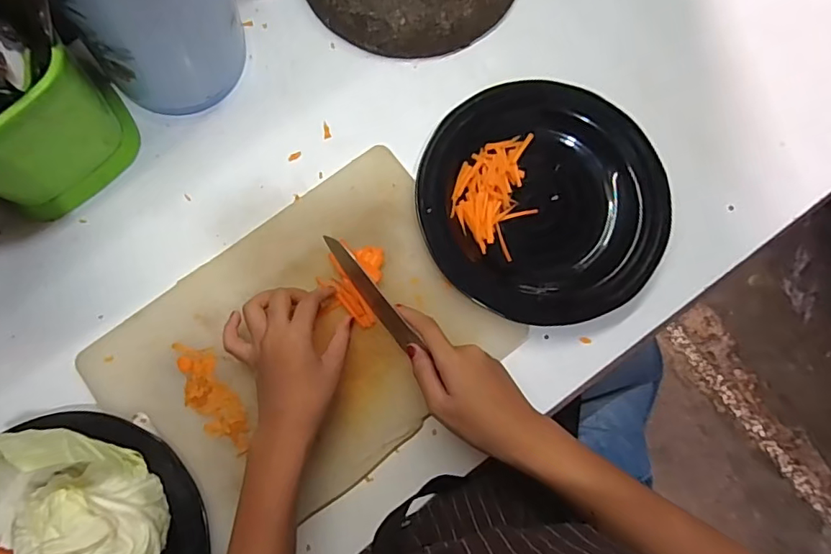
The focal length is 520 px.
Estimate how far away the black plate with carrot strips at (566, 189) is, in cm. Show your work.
Endpoints: (415, 204), (671, 204)
Physical size ≈ 24.0 cm
Size in the image = 671 - 415 = 256 px
Depth = focal length * physical size / size in the image = 520 * 24.0 / 256 = 48.8 cm
